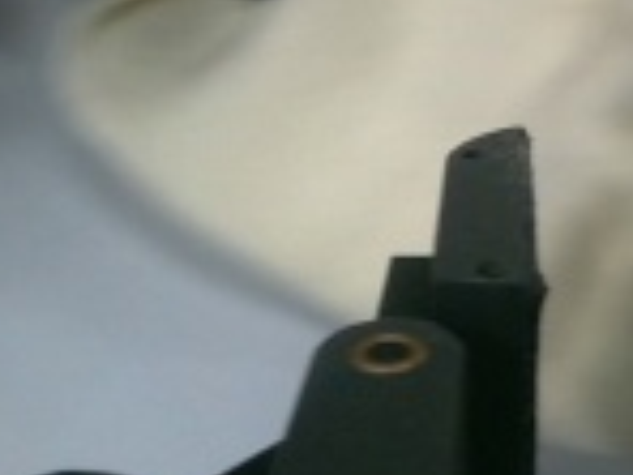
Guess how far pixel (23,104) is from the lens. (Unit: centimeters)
Around 19.3 centimeters
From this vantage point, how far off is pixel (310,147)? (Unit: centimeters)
Around 15.1 centimeters
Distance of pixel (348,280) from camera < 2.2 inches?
No
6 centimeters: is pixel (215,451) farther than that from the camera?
Yes
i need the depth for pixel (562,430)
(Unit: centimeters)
Around 9.9 centimeters
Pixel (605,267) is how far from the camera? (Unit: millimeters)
Around 101 millimeters
